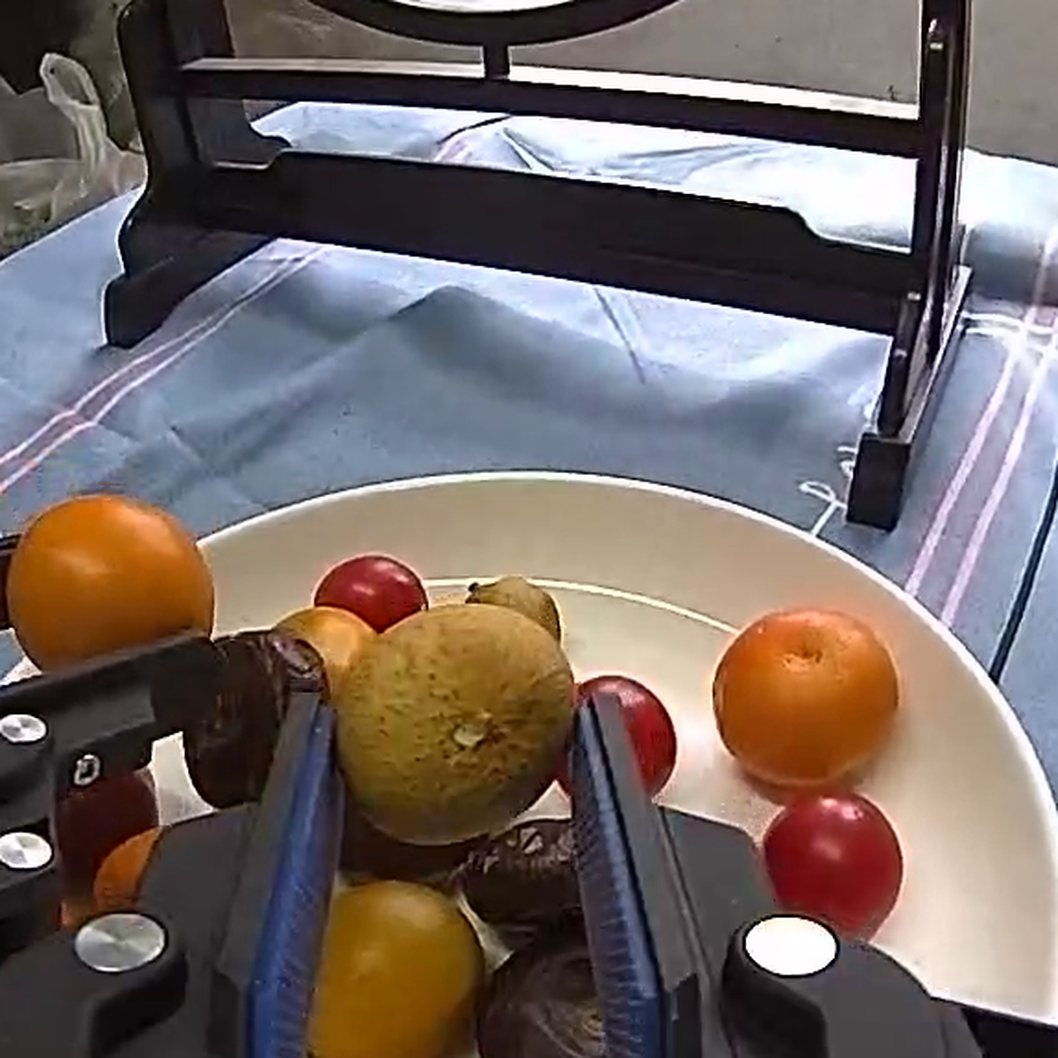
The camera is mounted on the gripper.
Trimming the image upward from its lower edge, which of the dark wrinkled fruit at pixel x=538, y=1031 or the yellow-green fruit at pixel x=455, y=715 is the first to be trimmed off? the dark wrinkled fruit
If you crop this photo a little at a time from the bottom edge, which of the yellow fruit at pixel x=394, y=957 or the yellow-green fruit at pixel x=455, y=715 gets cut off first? the yellow fruit
